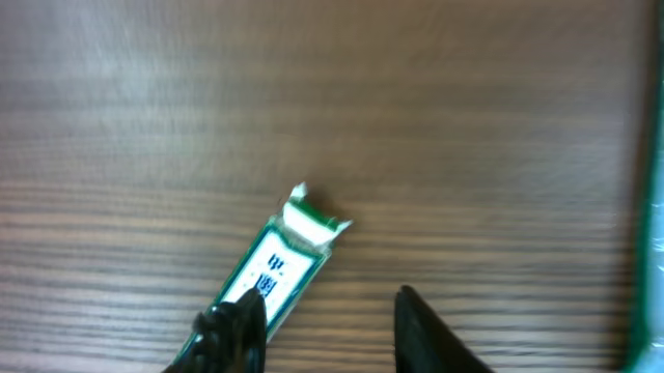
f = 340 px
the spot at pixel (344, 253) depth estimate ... 6.6 inches.
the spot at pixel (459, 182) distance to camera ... 6.5 inches.
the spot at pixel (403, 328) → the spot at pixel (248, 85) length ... 5.0 inches.
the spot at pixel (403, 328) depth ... 3.3 inches.
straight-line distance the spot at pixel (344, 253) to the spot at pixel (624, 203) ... 5.5 inches.
